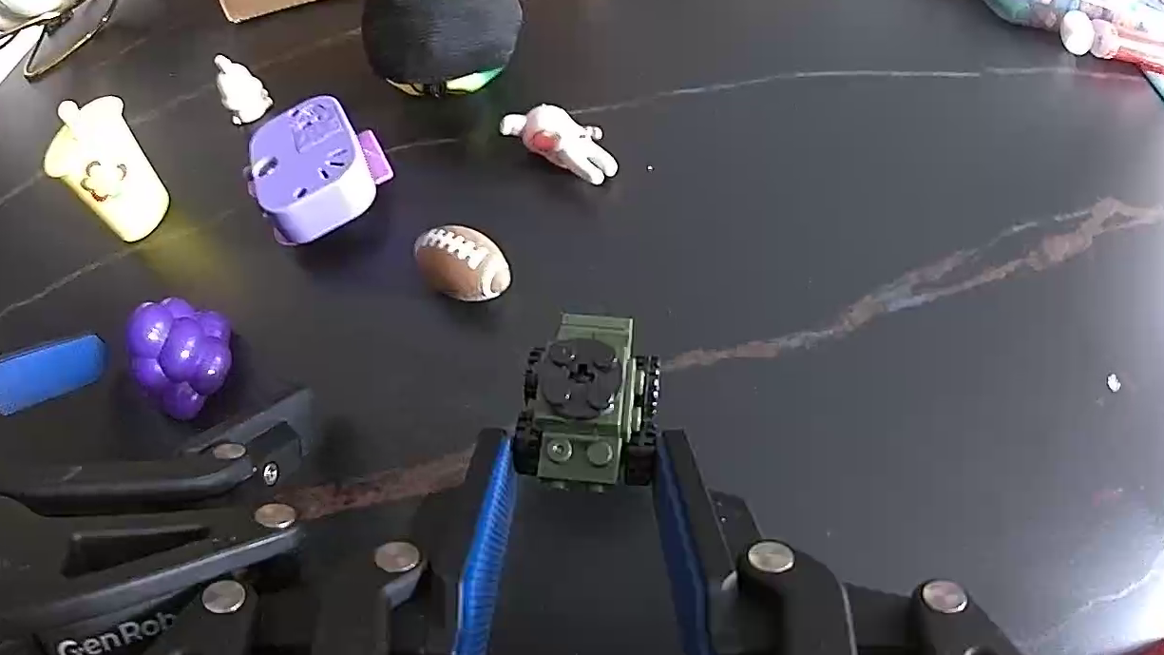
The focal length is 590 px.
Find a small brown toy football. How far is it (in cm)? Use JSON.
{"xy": [458, 260], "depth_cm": 15.8}
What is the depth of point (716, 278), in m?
0.170
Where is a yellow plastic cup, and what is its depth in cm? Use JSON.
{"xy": [100, 157], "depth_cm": 16.5}
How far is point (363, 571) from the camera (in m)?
0.068
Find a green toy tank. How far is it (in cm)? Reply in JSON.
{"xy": [585, 427], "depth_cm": 10.8}
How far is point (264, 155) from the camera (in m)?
0.180
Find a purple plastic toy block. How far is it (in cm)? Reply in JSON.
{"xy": [315, 174], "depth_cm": 17.1}
